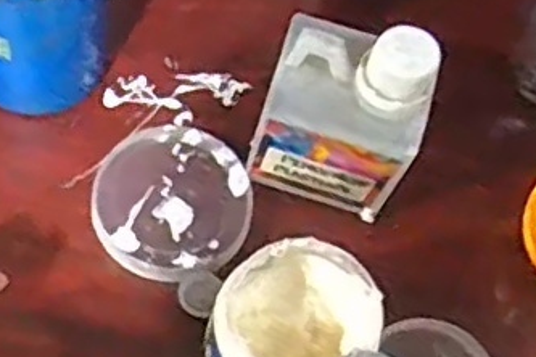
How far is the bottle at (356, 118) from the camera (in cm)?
52.5
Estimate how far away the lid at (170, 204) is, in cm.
56.5
